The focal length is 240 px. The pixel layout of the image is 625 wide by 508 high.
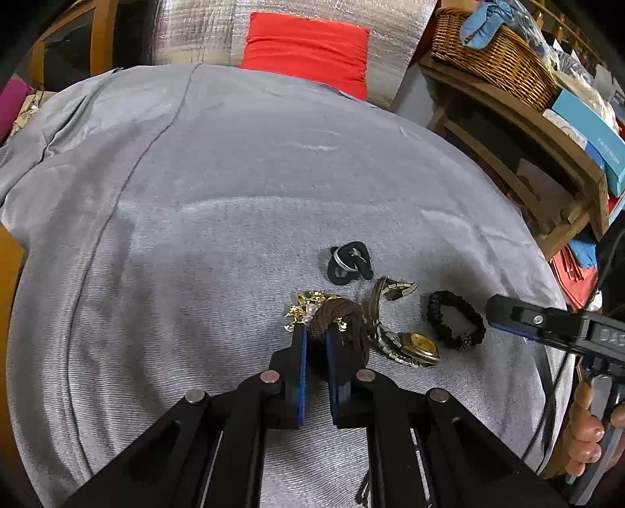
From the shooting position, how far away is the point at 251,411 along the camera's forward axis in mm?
61

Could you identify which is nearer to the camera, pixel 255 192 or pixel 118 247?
pixel 118 247

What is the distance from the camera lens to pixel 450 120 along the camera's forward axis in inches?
30.98

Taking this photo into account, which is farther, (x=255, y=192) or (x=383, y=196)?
(x=383, y=196)

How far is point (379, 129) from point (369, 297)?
14.70 inches

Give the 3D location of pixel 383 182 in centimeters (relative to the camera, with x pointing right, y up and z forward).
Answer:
(8.4, 9.8, 25.6)

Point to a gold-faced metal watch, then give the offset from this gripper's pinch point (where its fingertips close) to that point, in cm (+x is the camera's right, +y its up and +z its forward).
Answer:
[420,346], offset (6.9, -1.4, 0.4)

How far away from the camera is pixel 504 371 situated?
14.2 centimetres

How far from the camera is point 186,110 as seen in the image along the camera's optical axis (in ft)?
0.99

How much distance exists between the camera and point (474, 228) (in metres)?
0.27

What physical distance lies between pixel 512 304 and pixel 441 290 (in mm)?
67

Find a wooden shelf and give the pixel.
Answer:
[520,117]

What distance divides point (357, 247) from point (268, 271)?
62mm

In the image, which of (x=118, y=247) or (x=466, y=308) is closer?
(x=118, y=247)

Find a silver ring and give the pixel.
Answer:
[349,263]

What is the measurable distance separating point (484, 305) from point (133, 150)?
0.43m

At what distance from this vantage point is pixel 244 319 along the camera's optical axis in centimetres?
13.4

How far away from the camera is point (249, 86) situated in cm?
40.0

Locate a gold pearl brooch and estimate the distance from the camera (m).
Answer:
[305, 309], 0.138 m

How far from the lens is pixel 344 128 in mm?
348

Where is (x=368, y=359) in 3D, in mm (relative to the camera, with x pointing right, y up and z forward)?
(32, -51, 124)

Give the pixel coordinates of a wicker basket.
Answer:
[492,55]

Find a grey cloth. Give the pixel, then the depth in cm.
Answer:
(219, 219), 17.5 cm
